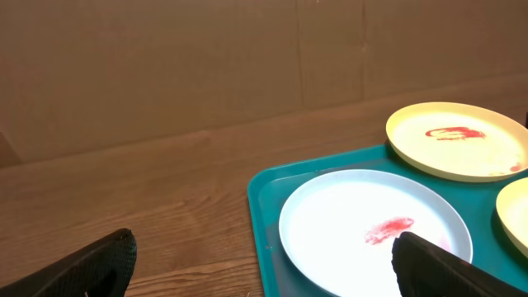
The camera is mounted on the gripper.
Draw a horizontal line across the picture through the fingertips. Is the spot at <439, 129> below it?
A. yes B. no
B.
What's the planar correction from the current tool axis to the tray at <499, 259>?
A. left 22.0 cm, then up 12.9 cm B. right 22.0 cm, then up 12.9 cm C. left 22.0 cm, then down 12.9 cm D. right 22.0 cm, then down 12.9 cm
D.
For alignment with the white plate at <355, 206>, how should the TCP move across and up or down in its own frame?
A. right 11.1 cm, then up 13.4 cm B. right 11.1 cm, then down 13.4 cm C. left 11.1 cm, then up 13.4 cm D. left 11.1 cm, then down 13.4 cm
B.
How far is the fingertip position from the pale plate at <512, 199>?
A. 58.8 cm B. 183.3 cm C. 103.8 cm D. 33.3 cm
D.
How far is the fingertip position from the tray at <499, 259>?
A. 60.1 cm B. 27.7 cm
B.
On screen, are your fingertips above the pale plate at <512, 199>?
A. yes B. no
B.
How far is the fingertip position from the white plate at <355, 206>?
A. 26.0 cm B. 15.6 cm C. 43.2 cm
A.
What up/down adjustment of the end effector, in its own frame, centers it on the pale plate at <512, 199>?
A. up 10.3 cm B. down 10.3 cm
B.
